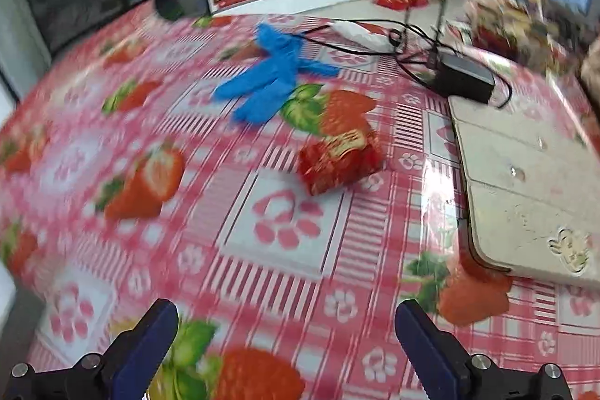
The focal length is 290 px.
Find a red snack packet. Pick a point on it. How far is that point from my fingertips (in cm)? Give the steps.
Where the fingertips would meet: pixel (287, 300), depth ~ 12.9 cm
Red snack packet: pixel (342, 159), depth ~ 17.2 cm
Forward = object depth - fingertip depth = 17.2 - 12.9 = 4.3 cm
Right of the fingertips ~ 3.5 cm
Down from the fingertips ~ -7.6 cm
Distance = sqrt(forward**2 + right**2 + down**2) = sqrt(4.3**2 + 3.5**2 + (-7.6)**2) = 9.4 cm
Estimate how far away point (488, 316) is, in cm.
13.1
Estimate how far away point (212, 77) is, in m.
0.282
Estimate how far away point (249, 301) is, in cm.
15.2
